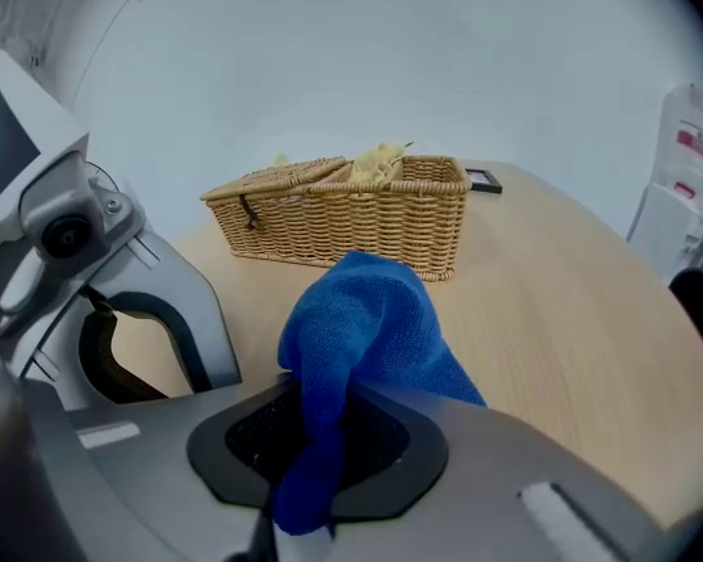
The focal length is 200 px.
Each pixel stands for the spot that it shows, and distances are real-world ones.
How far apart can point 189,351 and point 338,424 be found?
0.256ft

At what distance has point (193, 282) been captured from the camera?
76 mm

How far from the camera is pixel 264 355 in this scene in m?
0.142

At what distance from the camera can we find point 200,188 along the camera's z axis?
836 mm

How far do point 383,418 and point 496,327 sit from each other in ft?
0.408

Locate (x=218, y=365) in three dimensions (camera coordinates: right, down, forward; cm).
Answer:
(-6.1, 4.0, 7.6)

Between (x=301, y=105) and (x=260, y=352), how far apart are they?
0.829 metres

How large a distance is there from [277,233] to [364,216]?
0.347 ft

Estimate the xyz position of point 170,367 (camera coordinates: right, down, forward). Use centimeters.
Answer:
(-16.8, 8.3, 13.3)

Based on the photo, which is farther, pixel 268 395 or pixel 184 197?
pixel 184 197

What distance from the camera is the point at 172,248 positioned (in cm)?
7.1

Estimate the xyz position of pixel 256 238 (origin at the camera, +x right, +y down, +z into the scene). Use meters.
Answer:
(-0.119, -0.055, 0.230)

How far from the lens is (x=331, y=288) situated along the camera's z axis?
10.4 centimetres

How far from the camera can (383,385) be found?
8.8 cm

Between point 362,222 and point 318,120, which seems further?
point 318,120

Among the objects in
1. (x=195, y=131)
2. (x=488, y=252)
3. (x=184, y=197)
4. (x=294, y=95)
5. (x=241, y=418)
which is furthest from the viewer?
(x=184, y=197)

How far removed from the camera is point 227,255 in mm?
277

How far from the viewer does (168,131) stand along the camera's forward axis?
1.882ft

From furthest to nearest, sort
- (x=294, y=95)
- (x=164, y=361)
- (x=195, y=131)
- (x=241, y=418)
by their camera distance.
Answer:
1. (x=195, y=131)
2. (x=294, y=95)
3. (x=164, y=361)
4. (x=241, y=418)

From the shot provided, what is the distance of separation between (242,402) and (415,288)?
0.335 ft

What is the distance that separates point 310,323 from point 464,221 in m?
0.278

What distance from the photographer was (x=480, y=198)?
330mm

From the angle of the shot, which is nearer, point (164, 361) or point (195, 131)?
point (164, 361)
